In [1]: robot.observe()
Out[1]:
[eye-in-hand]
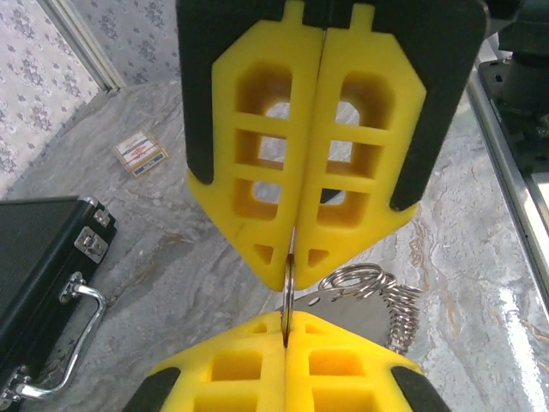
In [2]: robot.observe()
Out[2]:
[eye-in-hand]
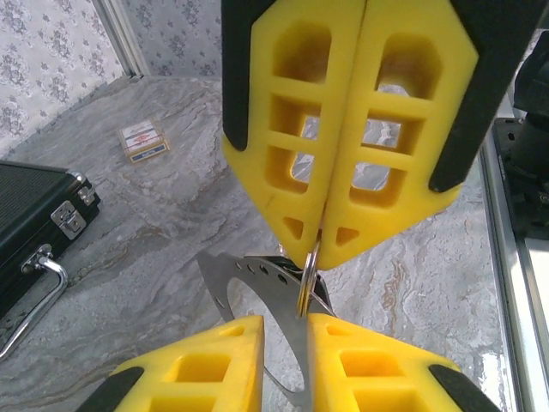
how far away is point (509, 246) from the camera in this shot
Approximately 0.311 m.

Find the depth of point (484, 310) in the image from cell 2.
The camera is 0.271 m from point (484, 310) in the image from cell 2.

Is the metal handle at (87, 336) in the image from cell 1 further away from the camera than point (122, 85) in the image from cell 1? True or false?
false

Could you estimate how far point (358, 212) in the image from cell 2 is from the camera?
That's 0.075 m.

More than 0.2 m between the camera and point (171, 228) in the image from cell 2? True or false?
true

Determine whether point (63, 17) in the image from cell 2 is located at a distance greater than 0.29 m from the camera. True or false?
true

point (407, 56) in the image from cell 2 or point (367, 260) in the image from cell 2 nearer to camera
Point (407, 56) in the image from cell 2 is the nearer one.

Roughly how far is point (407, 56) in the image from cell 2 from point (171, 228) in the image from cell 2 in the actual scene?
Straight line: 0.356 m.

